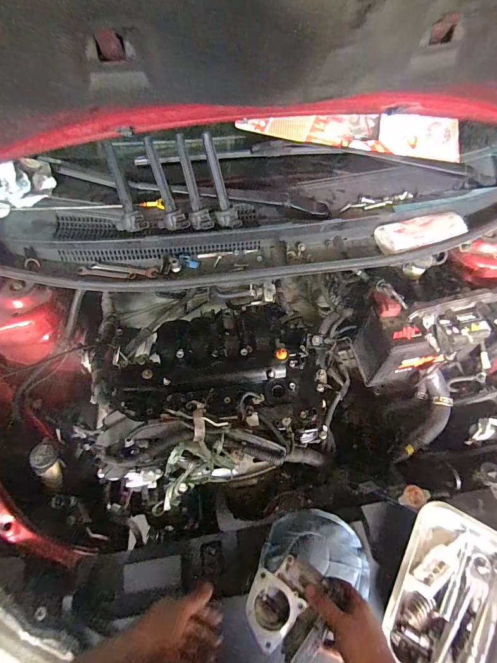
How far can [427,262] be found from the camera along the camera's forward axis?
2.841ft

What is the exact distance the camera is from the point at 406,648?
0.563m

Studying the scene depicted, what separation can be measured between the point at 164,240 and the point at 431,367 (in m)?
0.662

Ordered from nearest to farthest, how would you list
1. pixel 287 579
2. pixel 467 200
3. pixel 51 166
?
pixel 287 579
pixel 51 166
pixel 467 200

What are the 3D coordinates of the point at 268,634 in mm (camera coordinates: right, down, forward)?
(27, 418, 488)

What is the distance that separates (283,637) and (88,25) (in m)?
0.834

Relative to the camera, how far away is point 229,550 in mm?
643

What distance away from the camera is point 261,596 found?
51.3 centimetres

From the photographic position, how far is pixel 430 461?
74.7 centimetres

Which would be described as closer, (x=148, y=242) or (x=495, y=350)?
(x=148, y=242)

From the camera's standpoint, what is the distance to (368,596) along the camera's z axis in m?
0.585

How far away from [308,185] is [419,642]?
87.3 cm

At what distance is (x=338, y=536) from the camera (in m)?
0.635

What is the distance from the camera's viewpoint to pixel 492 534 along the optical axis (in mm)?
620

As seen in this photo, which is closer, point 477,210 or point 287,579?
point 287,579

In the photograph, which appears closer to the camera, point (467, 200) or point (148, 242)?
point (148, 242)

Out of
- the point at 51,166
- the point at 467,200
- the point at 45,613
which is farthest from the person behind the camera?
the point at 467,200

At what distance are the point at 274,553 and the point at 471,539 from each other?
1.159 ft

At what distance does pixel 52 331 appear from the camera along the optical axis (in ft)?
2.761

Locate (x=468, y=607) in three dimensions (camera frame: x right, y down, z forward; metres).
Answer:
(0.357, 0.449, 0.577)

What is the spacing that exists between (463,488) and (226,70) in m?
0.883

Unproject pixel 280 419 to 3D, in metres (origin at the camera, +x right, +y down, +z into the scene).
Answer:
(0.066, 0.180, 0.729)

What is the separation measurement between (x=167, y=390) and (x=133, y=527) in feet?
1.000
